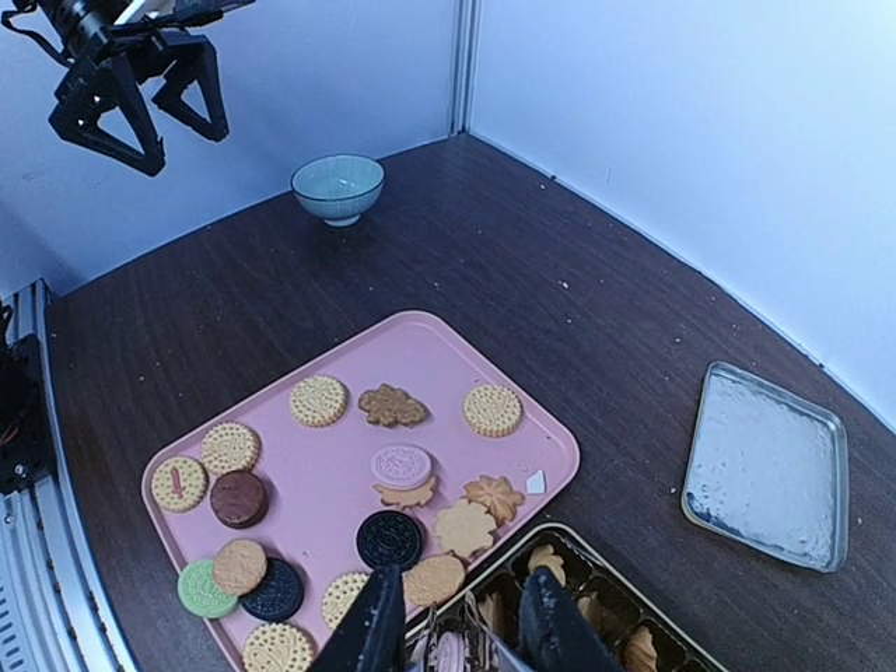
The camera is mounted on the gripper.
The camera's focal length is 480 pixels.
Q1. Estimate the sideways and vertical offset of the black cookie at (277, 595) from the gripper's line of sight. (Unit: cm) Use signs: + is right and up.
A1. [-11.9, -17.8]

Q2. How far apart sideways are the gripper tips and the flower-shaped cookie at (493, 493), and in what direction? (Unit: cm) Count right as positive.
A2. +2.5

Q3. What is the projected distance from the fingertips to the black cookie at (277, 595) along the approach direction? (Unit: cm)
A3. 11.1

Q4. Where's the pink tray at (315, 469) relative to the claw, left or right?
A4. left

